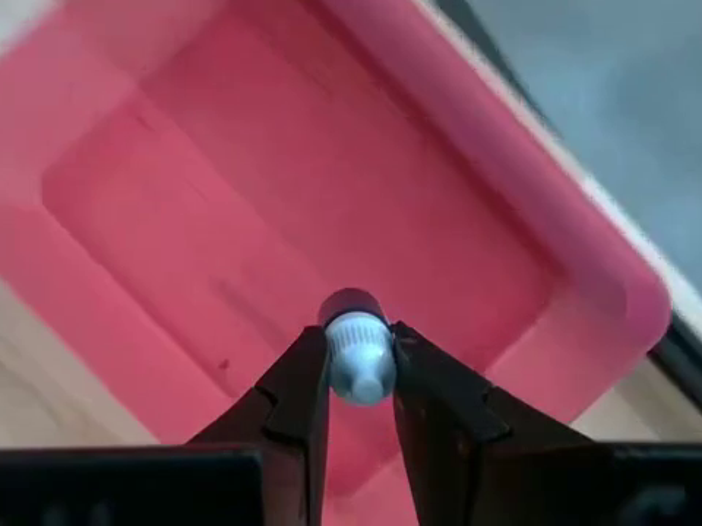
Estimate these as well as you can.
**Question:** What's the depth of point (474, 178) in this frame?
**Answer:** Approx. 244 mm

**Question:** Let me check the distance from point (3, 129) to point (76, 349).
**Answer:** Approx. 116 mm

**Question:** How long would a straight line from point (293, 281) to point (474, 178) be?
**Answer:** Approx. 105 mm

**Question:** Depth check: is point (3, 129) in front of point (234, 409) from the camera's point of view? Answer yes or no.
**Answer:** No

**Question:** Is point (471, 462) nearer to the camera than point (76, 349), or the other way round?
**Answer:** Point (471, 462)

